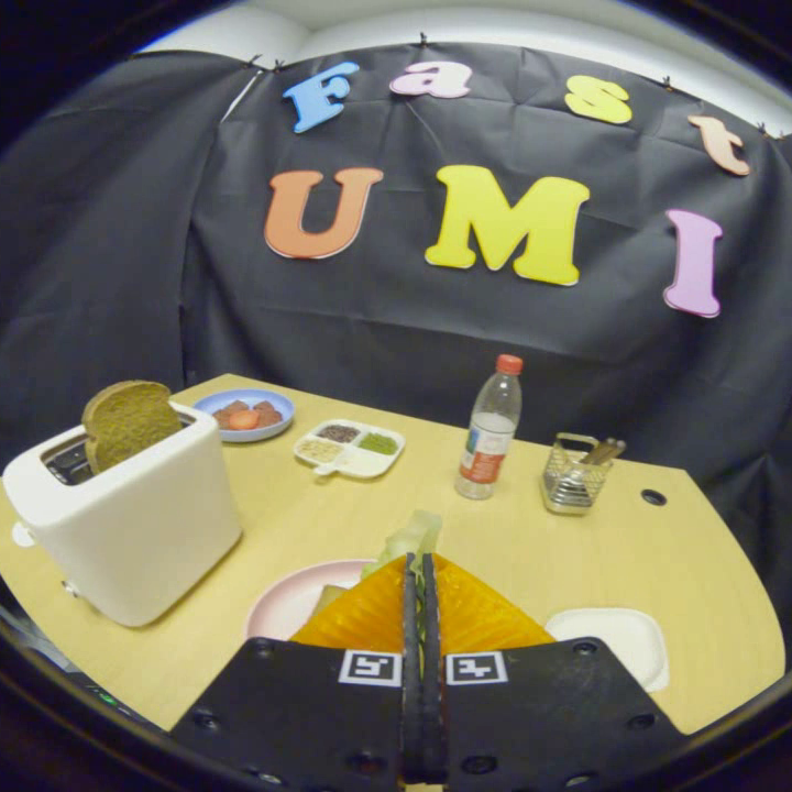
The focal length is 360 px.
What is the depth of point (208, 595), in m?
0.232
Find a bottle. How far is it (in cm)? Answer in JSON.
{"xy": [498, 397], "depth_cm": 44.4}
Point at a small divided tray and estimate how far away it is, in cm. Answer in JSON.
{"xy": [328, 449], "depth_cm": 53.8}
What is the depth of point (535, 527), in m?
0.442
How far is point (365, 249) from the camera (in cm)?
75.6
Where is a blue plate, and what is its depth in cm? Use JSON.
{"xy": [250, 394], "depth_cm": 66.5}
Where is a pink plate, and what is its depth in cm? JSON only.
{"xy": [284, 606], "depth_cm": 23.9}
